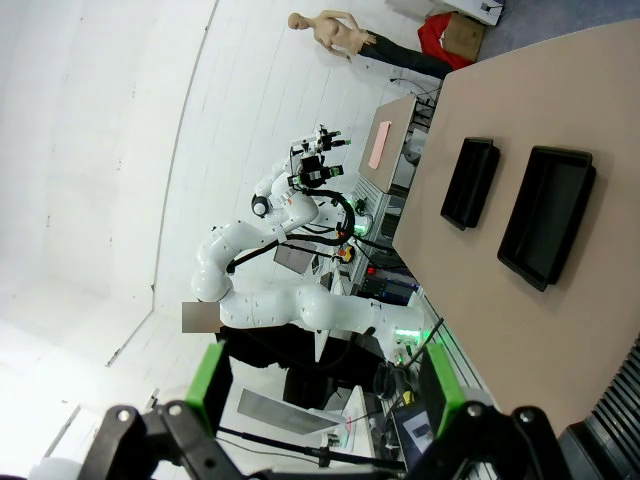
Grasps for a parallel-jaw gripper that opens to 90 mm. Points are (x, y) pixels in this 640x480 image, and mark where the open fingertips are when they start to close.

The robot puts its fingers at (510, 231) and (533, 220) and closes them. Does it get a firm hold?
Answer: Yes

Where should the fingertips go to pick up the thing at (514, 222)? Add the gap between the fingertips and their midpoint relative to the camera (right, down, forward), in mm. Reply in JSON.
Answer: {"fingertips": [[524, 289], [537, 258]], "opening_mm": 49, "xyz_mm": [306, 36, 457]}

